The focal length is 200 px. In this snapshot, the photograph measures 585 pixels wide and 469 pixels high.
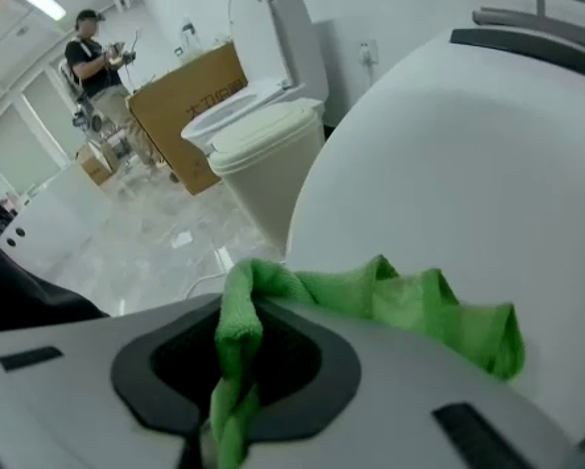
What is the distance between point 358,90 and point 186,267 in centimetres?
100.7

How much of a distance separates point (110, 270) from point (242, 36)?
140.0 centimetres

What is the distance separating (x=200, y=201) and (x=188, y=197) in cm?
14.0

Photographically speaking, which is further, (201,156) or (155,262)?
(201,156)

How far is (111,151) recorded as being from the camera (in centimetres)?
219.4

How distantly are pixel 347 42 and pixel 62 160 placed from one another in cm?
536.9

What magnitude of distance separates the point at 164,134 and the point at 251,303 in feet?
3.431

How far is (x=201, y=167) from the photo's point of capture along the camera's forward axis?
3.240 feet

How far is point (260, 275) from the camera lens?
0.343 feet

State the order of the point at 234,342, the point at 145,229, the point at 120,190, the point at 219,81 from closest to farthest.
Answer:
the point at 234,342, the point at 219,81, the point at 145,229, the point at 120,190

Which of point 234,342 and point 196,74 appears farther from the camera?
point 196,74

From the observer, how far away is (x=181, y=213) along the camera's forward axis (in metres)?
0.992

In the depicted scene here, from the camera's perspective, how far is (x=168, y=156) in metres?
0.844

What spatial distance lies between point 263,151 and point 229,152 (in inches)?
2.90

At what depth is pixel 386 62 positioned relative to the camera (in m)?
0.501

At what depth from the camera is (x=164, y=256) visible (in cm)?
82.2

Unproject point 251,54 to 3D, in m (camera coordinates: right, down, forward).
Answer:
(-0.130, -0.728, 0.601)

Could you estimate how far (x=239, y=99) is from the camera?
28.20 inches

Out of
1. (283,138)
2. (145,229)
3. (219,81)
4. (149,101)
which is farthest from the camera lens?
(145,229)

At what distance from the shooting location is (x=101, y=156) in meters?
1.972

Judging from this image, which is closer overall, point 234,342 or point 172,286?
point 234,342

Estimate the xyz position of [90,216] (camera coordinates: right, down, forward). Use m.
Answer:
(-1.810, -0.090, 1.227)

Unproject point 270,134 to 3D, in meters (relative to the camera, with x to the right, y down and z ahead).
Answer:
(-0.041, -0.208, 0.378)
